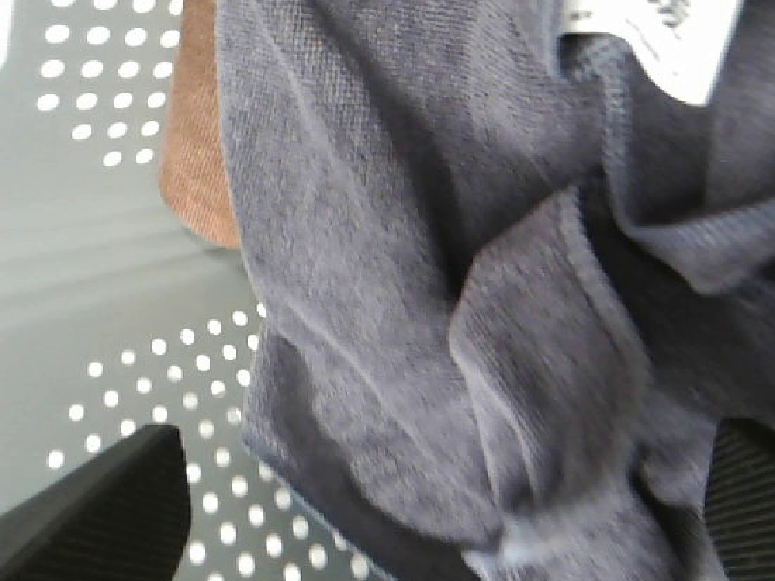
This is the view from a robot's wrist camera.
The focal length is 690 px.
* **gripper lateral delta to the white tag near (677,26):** right: 37 millimeters
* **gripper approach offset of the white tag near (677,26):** 16 millimeters
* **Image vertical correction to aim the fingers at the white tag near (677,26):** up
